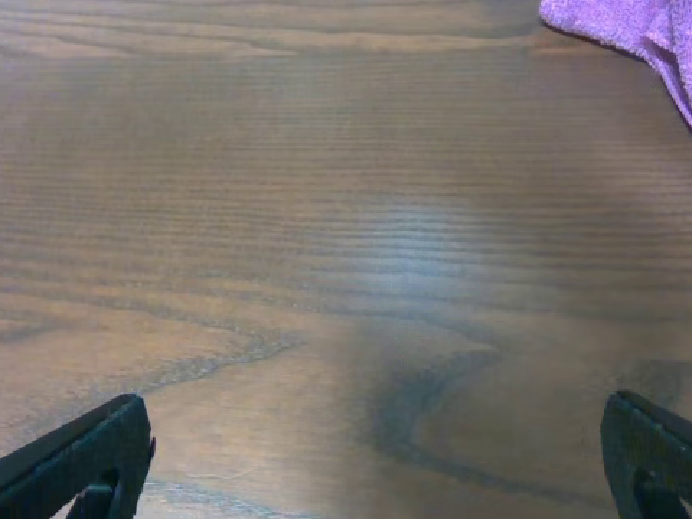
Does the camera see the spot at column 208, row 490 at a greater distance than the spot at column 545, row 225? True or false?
False.
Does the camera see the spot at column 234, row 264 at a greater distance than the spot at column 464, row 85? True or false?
False.
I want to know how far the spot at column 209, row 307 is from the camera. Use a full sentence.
The scene depth at the spot at column 209, row 307 is 20.8 centimetres.
